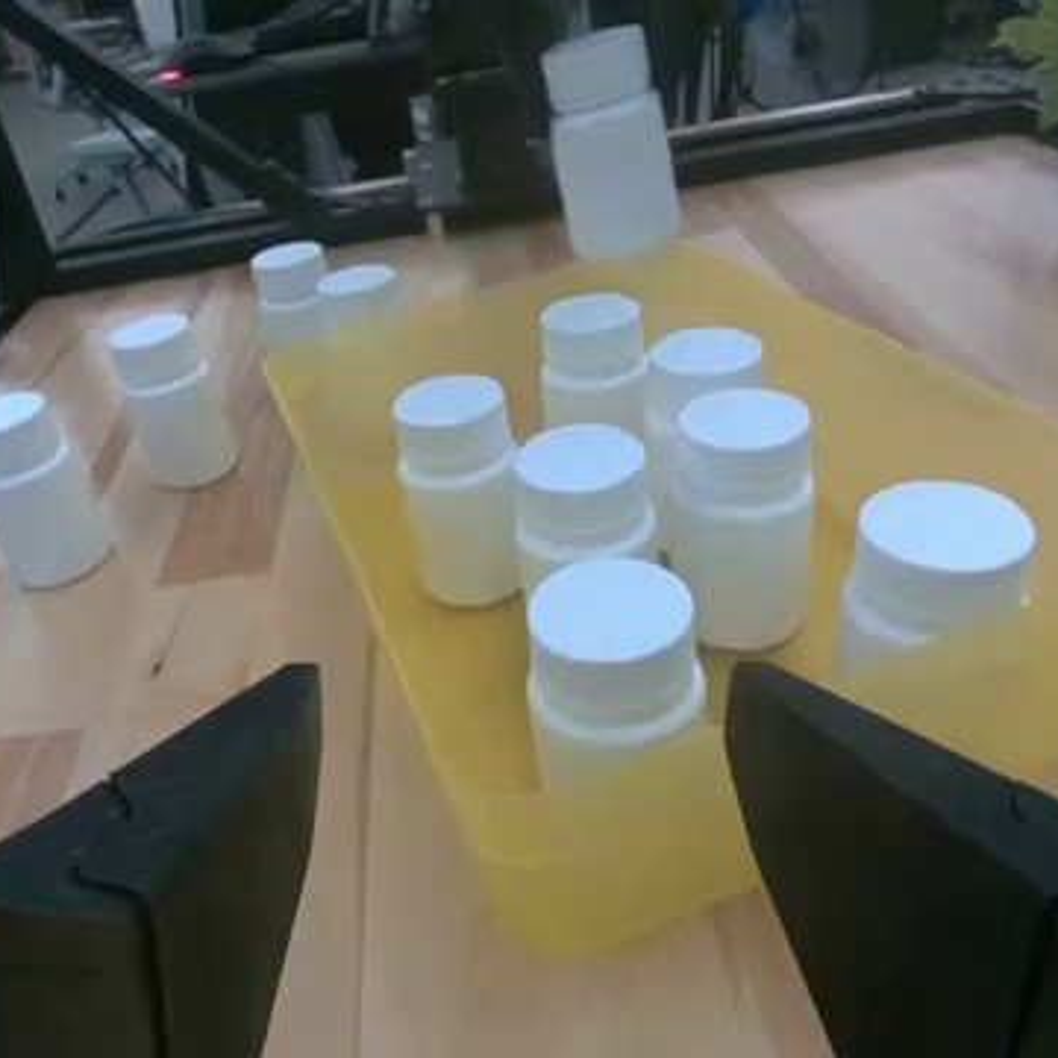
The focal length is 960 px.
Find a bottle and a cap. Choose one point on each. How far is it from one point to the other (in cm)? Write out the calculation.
Bottle: at (742, 465), depth ≈ 25.4 cm
Cap: at (448, 409), depth ≈ 29.8 cm
Gap in the image plane ≈ 8.1 cm
Depth gap = 29.8 - 25.4 = 4.4 cm
Straight-line distance = √(gap in the image plane² + depth gap²) = √(8.1² + 4.4²) = 9.2 cm
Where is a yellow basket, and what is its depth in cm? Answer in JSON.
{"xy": [612, 856], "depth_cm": 19.6}
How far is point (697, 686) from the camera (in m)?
0.206
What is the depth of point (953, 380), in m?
0.281
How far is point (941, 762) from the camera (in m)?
0.078
